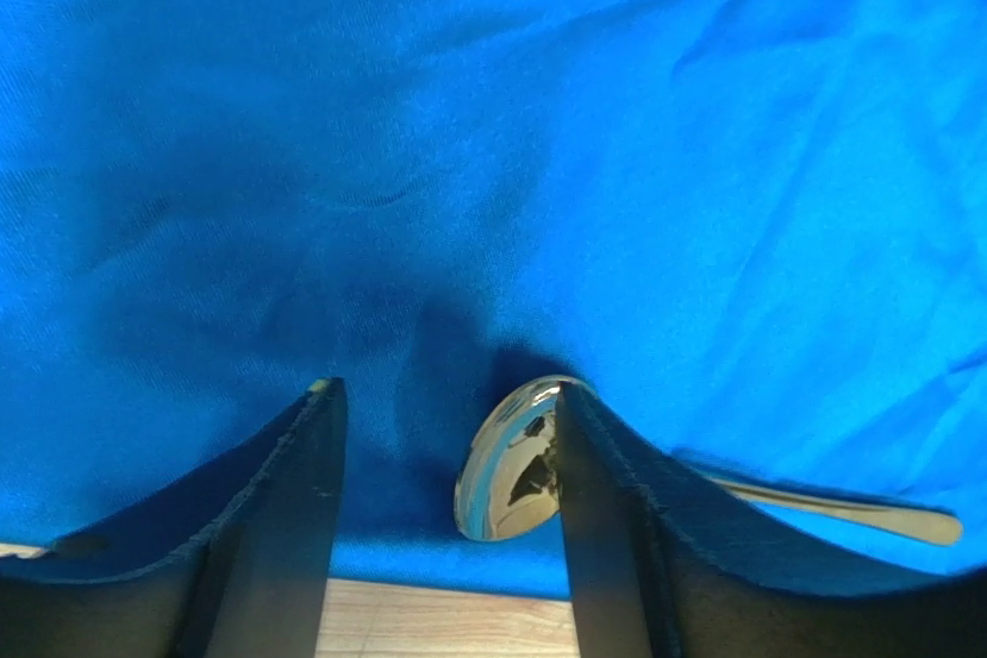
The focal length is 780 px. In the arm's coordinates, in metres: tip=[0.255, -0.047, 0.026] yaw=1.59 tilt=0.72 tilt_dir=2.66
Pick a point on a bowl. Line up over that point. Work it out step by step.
Bowl: at (508, 464)
Spot straight below the gripper: (414, 367)
Gap right in the picture ≈ 0.019 m
Gap up in the picture ≈ -0.022 m
Picture right, in the arm's axes = (cos(yaw), sin(yaw)) = (cos(1.59), sin(1.59)) = (-0.019, 1.000)
Picture up, in the arm's axes = (-sin(yaw), cos(yaw)) = (-1.000, -0.019)
Move = gap right × picture right + gap up × picture up = 0.019 × (-0.019, 1.000) + (-0.022) × (-1.000, -0.019) = (0.022, 0.019) m
Goal = tip + move = (0.255, -0.047) + (0.022, 0.019) = (0.277, -0.028) m
Length of the move = √(0.022² + 0.019²) = 0.029 m
Lined up to begin with (within 0.02 m)? 0.029 ≥ 0.02, so no
